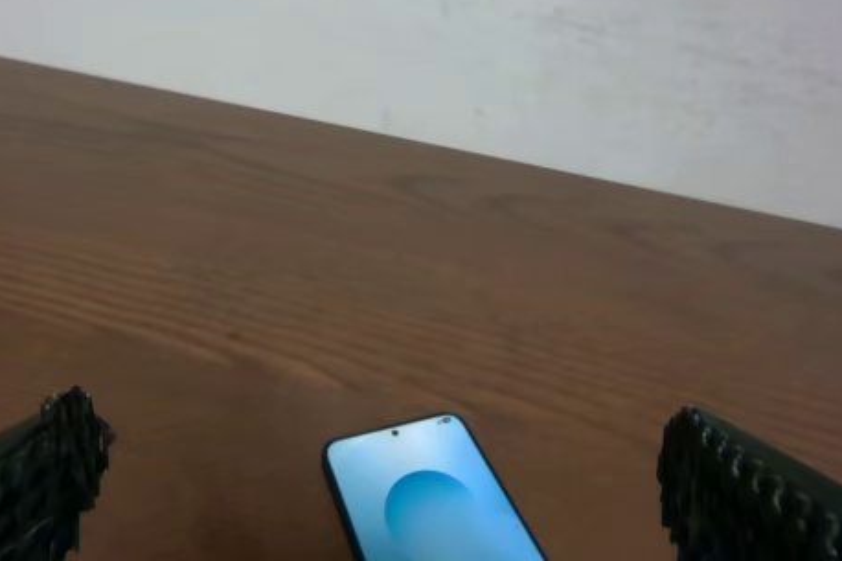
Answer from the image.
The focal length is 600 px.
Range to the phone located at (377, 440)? Somewhere near 28.3 centimetres.
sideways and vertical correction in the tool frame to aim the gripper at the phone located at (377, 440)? Move 0.1 centimetres to the left and 14.2 centimetres down.
